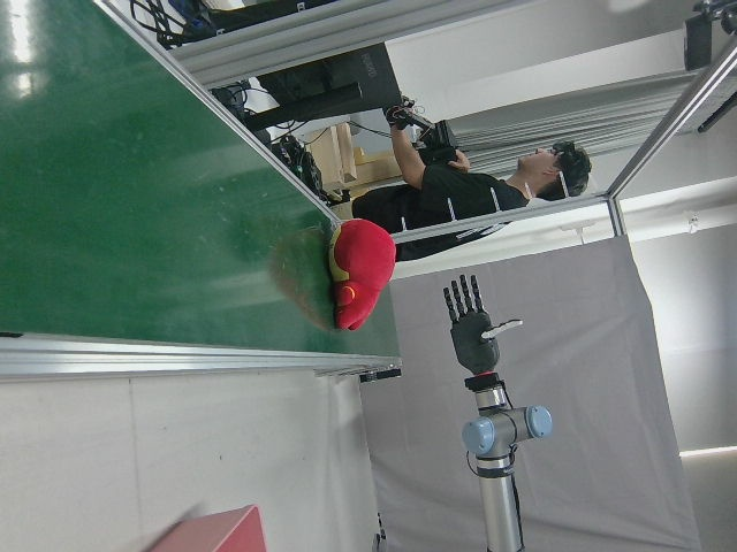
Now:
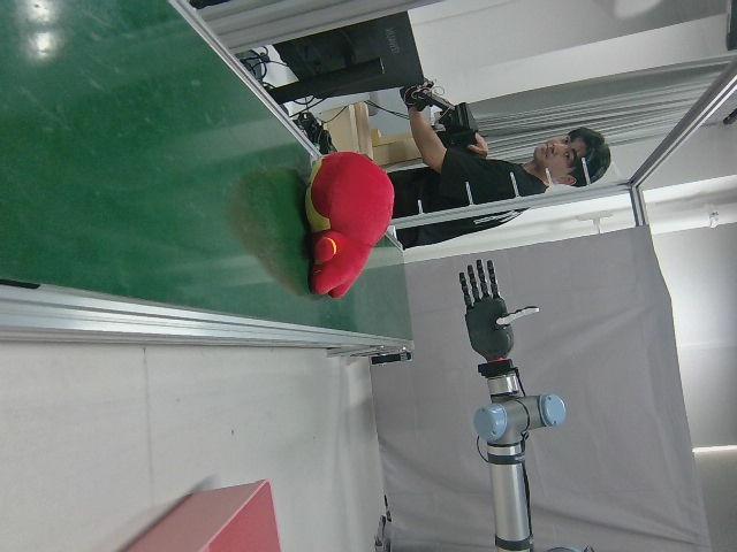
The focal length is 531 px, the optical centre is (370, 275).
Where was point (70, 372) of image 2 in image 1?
[56, 406]
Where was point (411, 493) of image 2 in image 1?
[405, 510]
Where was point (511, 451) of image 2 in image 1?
[500, 464]
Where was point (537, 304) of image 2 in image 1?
[520, 316]
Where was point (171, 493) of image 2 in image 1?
[160, 522]
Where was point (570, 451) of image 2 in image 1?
[560, 461]
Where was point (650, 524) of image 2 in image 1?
[641, 531]
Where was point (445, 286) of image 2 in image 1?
[430, 302]
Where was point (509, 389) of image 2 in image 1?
[496, 402]
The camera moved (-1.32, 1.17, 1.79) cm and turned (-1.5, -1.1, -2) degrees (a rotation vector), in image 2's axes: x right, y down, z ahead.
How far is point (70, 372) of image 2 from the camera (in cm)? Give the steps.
In image 1: (56, 406)
Lens distortion: small
Without the rotation = (56, 406) rotated by (1.5, 1.1, 2) degrees = (67, 379)
Parallax in y = 379 - 372 = 7 px, too small to triangulate
Depth ≈ 53.2 cm
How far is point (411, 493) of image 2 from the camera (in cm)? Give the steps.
In image 1: (405, 510)
Lens distortion: small
Without the rotation = (405, 510) rotated by (1.5, 1.1, 2) degrees = (407, 495)
Parallax in x = 407 - 411 = -4 px, too small to triangulate
Depth ≈ 168.2 cm
